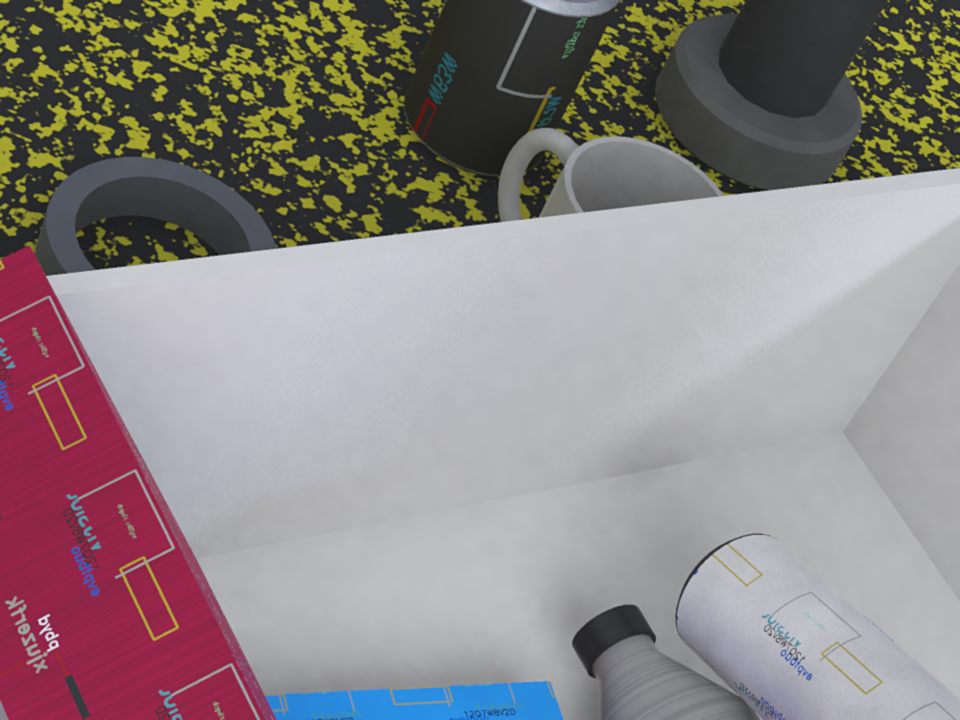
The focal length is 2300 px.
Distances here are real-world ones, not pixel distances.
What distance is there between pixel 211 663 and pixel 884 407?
53.1cm

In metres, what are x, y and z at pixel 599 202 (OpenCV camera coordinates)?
(0.053, -0.070, 1.029)

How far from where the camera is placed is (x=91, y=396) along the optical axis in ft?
2.052

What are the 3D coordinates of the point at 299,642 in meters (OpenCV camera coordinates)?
(-0.069, 0.108, 0.879)

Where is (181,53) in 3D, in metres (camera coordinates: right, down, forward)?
(-0.142, -0.146, 1.095)

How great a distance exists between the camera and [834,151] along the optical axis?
1171 mm

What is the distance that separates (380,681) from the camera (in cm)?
88.0

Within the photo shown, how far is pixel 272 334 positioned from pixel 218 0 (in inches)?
14.92

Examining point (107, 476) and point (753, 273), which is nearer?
point (107, 476)

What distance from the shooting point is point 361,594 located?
90.6 cm

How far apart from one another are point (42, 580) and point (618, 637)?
326mm

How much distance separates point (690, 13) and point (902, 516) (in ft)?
1.154

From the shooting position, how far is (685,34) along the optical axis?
3.904 ft

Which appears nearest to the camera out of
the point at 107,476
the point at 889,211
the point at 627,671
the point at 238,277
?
the point at 107,476

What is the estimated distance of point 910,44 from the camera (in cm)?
132.2

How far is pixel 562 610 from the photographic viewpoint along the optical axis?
0.936 metres

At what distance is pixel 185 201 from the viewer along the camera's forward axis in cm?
100.5

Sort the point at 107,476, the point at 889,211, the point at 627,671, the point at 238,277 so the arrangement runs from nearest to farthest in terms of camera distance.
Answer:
the point at 107,476 → the point at 238,277 → the point at 627,671 → the point at 889,211

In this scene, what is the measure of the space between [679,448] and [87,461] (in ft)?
1.430

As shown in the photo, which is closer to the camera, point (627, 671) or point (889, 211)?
point (627, 671)

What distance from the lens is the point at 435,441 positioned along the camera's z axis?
90.4 centimetres

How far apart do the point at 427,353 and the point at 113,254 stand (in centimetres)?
19.9
